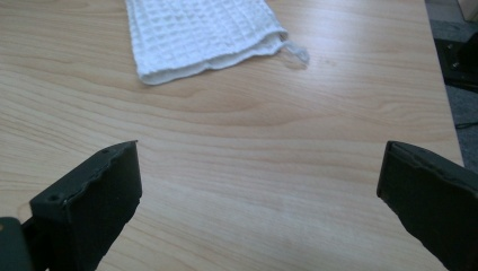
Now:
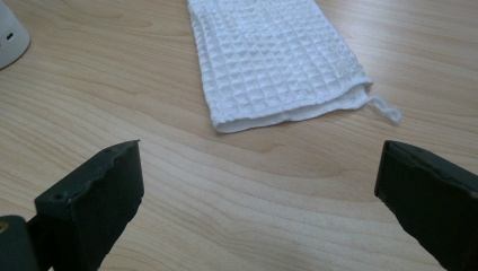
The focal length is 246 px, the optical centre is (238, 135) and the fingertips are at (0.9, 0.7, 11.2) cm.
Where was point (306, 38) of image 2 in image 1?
[228, 2]
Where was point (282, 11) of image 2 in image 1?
out of view
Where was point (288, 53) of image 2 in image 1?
[212, 16]
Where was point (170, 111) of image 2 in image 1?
[103, 73]
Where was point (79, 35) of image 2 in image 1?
[16, 19]
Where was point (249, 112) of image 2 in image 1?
[172, 64]
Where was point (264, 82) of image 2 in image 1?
[187, 39]
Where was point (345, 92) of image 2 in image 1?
[260, 40]
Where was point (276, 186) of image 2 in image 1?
[197, 121]
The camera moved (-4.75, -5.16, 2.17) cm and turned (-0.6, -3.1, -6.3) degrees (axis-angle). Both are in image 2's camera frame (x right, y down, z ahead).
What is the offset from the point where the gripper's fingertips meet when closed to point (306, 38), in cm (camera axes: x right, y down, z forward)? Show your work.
Match in image 1: (228, 2)
Lens distortion: small
With the camera's turn undone = (228, 2) rotated by (0.6, 3.1, 6.3) degrees = (256, -1)
Disparity in x = 256 - 306 = -50 px
Pixels from centre = 256 - 238 = 18 px
Depth = (focal length × move right - pixels from centre × move ahead) / disparity = (246 × (-4.75) - 18 × 2.17) / (-50) = (-1168.5 - 39.06) / (-50) = -1207.56 / (-50) = 24.2 cm
Right of the camera = (x - centre x) × depth / focal length = (306 - 238) × 24.2 / 246 = 6.7 cm
Down from the camera = (y - centre y) × depth / focal length = (38 - 135) × 24.2 / 246 = -9.5 cm
Offset = (right, down, depth) - fingertips = (6.7, -9.5, 24.2) - (0.9, 0.7, 11.2) = (5.8, -10.2, 13.0) cm
Would the fingertips close on that exact spot? no
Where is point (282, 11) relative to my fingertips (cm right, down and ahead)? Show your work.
Match in image 1: out of view, so can't triangulate
Depth ≈ 27.7 cm
Right of the camera = (x - centre x) × depth / focal length = (282 - 238) × 27.7 / 246 = 5.0 cm
Down from the camera = (y - centre y) × depth / focal length = (11 - 135) × 27.7 / 246 = -14.0 cm
Offset = (right, down, depth) - fingertips = (5.0, -14.0, 27.7) - (0.9, 0.7, 11.2) = (4.1, -14.7, 16.5) cm
Would the fingertips close on that exact spot? no
